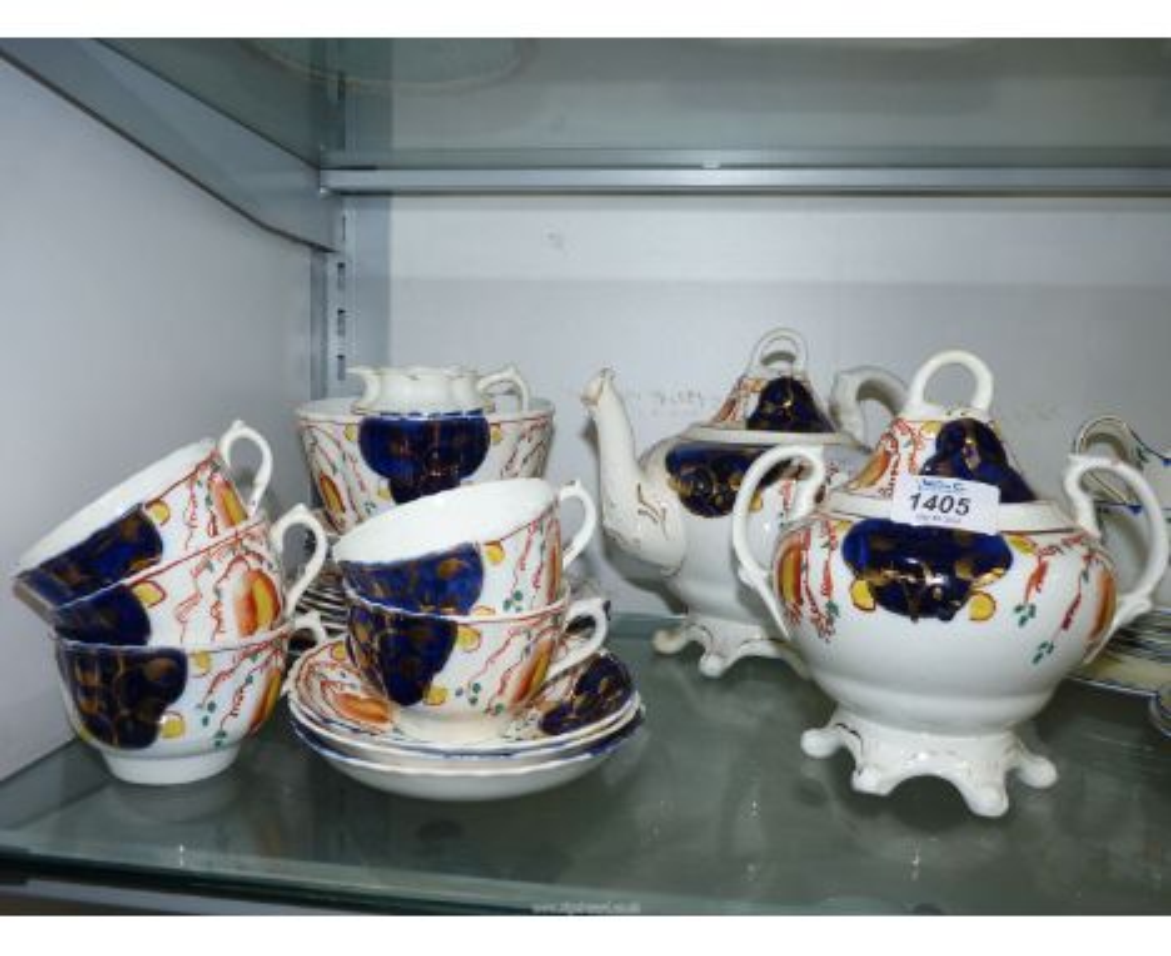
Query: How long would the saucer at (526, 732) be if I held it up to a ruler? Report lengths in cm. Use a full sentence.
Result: The longest visible dimension of the saucer at (526, 732) is 14.7 cm.
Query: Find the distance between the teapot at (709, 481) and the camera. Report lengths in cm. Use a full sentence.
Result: In this image, the depth of the teapot at (709, 481) is roughly 82.9 cm.
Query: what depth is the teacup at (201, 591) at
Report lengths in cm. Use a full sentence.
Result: The camera is separated from the teacup at (201, 591) by 68.4 cm.
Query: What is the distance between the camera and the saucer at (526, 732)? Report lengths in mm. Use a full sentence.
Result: The saucer at (526, 732) lies at roughly 724 mm from the camera.
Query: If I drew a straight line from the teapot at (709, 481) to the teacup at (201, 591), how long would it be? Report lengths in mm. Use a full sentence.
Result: The distance separating the teapot at (709, 481) and the teacup at (201, 591) is roughly 267 mm.
